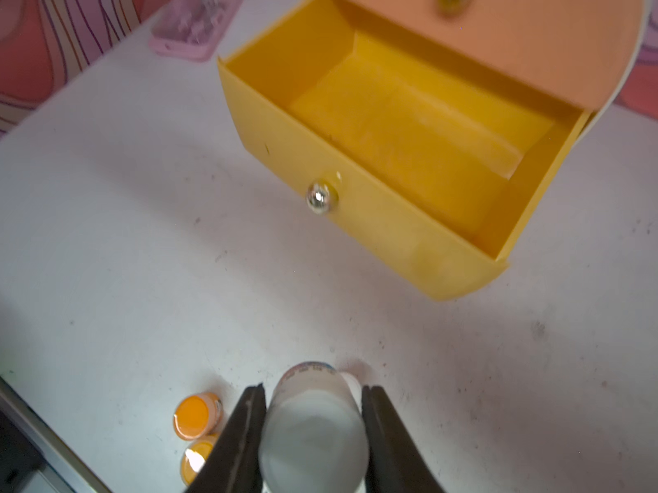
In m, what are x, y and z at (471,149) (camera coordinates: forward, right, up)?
(0.283, 0.143, 0.091)

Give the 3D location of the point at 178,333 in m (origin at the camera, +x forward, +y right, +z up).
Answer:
(0.299, -0.166, -0.090)

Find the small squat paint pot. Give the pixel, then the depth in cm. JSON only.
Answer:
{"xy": [196, 417], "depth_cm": 24.4}

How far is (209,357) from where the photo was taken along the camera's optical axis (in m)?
0.291

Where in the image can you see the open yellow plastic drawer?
(365,222)

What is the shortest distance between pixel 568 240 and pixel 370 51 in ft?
1.047

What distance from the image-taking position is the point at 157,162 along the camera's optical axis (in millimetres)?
381

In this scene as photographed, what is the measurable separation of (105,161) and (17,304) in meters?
0.195

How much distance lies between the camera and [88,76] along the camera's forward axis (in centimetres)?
44.1

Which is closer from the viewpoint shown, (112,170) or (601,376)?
(601,376)

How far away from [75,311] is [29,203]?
0.563 feet

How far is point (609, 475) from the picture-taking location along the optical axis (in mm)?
266

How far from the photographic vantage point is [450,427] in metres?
0.275

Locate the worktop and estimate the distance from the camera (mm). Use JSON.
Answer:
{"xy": [108, 255], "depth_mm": 331}

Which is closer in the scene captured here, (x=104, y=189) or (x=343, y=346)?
(x=343, y=346)

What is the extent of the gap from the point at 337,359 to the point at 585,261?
31.6cm

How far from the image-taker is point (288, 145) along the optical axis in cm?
21.6

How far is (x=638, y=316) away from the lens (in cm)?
32.1

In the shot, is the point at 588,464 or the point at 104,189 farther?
the point at 104,189

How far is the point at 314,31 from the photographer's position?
0.261 m
